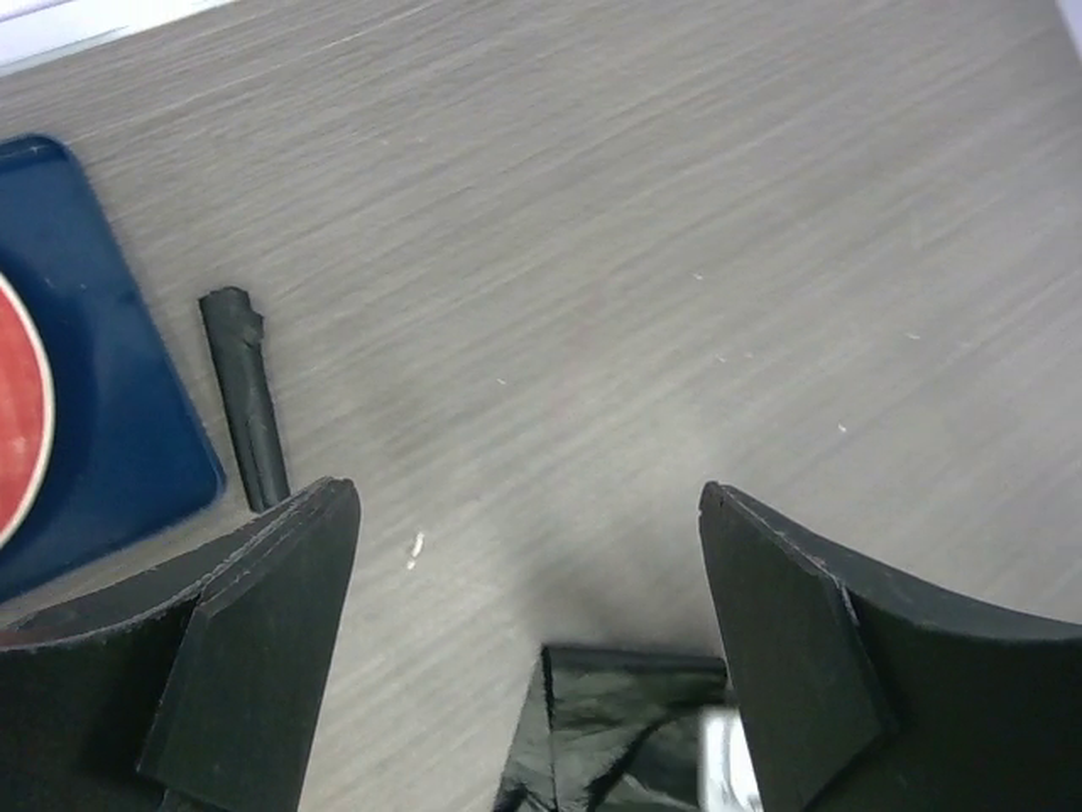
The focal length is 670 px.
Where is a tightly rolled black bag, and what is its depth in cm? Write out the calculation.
Pixel: (245, 398)
Opposite edges: (223, 404), (269, 393)
Size in the image = sqrt((269 - 223)^2 + (404 - 393)^2) = 47 px
Real size ≈ 2.4 cm
Distance = focal length * real size / size in the image = 670 * 2.4 / 47 = 34.2 cm
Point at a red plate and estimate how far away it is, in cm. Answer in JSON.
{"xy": [14, 408], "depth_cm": 32.3}
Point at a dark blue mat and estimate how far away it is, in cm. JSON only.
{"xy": [85, 374], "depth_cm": 34.6}
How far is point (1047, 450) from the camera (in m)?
0.529
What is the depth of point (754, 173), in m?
0.466
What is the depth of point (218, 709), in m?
0.083
